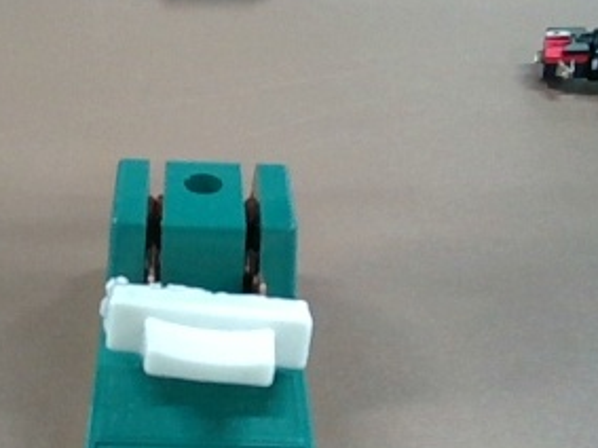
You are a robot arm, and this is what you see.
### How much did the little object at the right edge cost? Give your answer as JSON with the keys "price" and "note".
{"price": null, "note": "The photo can't show what it cost."}

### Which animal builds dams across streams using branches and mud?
The beaver

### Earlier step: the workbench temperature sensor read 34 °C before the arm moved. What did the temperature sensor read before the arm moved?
34 °C

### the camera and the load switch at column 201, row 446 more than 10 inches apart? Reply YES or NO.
NO.

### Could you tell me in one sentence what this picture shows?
A green blocky device with a white raised piece across it and coppery metal in its slots sits on a plain brownish surface, with a small red and black object partly in view at the upper right.

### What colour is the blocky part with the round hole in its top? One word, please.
Green

